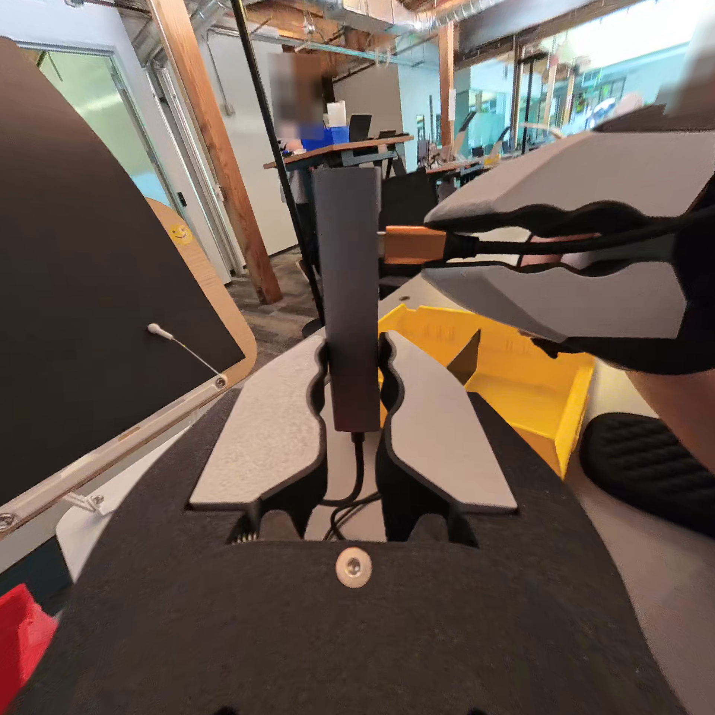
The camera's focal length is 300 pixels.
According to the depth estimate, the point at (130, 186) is 33 cm from the camera.
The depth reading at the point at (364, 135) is 259 cm.
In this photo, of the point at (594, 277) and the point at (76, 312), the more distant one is the point at (76, 312).
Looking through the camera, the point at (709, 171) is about 10 cm away.
